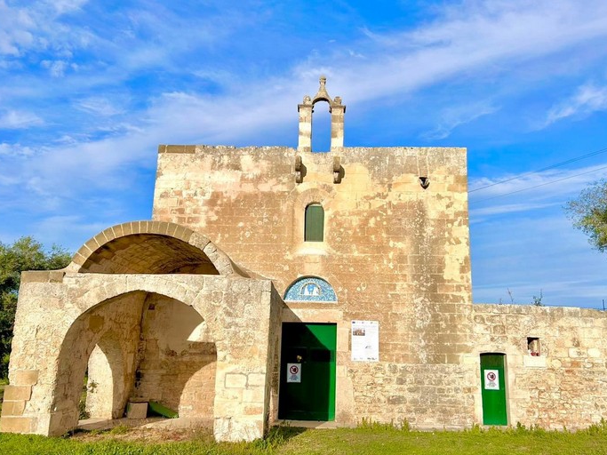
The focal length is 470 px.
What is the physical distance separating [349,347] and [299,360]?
1.24 m

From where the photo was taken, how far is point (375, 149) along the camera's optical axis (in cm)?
1175

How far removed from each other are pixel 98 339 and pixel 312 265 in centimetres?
479

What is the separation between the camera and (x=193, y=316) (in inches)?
446

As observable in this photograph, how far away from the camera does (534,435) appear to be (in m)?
9.74

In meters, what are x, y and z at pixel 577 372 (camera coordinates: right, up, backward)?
(6.22, -3.30, -10.49)

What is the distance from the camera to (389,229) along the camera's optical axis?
1122cm

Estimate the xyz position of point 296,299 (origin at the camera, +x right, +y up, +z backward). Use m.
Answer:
(-0.16, -1.67, -10.99)

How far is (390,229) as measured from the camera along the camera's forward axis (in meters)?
11.2

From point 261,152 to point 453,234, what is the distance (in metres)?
5.12

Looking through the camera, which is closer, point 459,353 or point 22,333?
point 22,333

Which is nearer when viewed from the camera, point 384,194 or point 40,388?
point 40,388

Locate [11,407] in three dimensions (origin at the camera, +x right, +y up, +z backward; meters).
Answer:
(-4.77, -2.94, -7.81)

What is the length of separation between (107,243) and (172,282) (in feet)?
5.72

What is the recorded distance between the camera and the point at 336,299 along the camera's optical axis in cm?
1093

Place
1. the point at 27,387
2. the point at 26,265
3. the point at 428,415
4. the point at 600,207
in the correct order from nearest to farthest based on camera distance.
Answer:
the point at 27,387, the point at 428,415, the point at 600,207, the point at 26,265

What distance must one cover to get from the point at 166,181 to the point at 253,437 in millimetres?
6677

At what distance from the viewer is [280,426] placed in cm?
964

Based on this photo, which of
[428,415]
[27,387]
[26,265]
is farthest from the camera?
[26,265]

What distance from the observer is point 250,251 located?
36.9ft

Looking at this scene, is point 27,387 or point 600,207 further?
point 600,207

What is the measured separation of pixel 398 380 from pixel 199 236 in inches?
213

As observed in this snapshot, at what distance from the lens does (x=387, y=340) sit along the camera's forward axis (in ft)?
34.8
